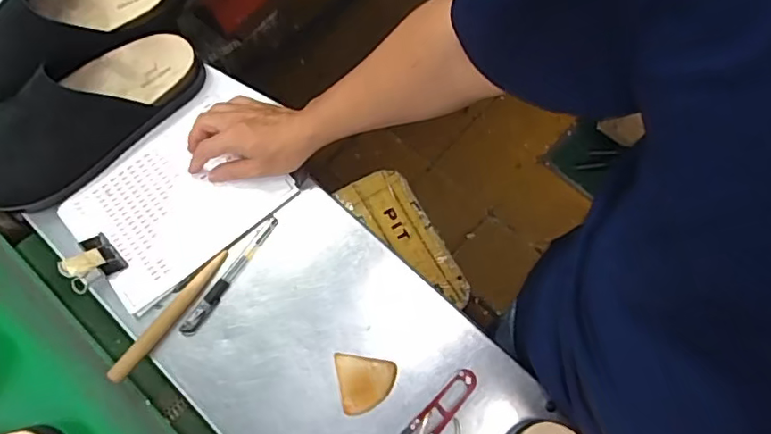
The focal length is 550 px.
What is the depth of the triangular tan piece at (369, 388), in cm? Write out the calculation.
Opposite edges: (335, 370), (397, 370)
Physical span across the view ≈ 6.2 cm
Apparent span = 397 − 335 = 62 px
Distance = focal length × physical span / apparent span = 550 × 6.2 / 62 = 55.0 cm
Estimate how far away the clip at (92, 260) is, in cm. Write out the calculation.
Opposite edges: (70, 287), (117, 251)
Physical span across the view ≈ 6.2 cm
Apparent span = √((117 − 70)² + (287 − 251)²) = 59 px
Distance = focal length × physical span / apparent span = 550 × 6.2 / 59 = 57.8 cm
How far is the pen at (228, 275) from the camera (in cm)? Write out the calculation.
Opposite edges: (277, 219), (182, 334)
Physical span across the view ≈ 15.6 cm
Apparent span = √((277 − 182)² + (334 − 219)²) = 149 px
Distance = focal length × physical span / apparent span = 550 × 15.6 / 149 = 57.6 cm
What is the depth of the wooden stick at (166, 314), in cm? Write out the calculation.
Opposite edges: (227, 251), (111, 381)
Physical span across the view ≈ 17.7 cm
Apparent span = √((227 − 111)² + (381 − 251)²) = 174 px
Distance = focal length × physical span / apparent span = 550 × 17.7 / 174 = 55.9 cm
